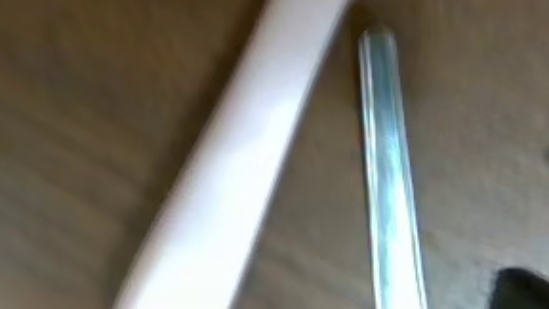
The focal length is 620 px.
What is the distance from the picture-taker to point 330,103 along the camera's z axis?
0.118 m

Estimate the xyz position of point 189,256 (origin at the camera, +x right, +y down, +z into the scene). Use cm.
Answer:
(-1.8, 2.1, 13.1)

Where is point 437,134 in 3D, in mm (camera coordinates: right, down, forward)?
(30, -4, 121)

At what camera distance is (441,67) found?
0.379ft

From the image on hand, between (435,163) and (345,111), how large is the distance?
0.067ft

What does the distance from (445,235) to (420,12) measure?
0.152 feet

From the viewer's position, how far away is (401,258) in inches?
5.25

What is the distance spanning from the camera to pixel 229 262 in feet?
0.435

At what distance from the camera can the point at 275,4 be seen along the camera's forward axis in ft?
0.360

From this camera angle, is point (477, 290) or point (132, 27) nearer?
point (132, 27)

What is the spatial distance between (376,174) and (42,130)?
67 mm

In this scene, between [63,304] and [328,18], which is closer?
[328,18]

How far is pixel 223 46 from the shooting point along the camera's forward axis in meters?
0.114

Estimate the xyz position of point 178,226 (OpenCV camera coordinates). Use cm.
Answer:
(-2.0, 1.5, 12.9)

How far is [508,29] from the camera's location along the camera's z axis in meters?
0.113

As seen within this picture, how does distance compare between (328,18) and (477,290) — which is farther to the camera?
(477,290)

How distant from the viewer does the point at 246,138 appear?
0.120 meters

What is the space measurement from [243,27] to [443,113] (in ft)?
0.133

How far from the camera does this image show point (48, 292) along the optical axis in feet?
0.451
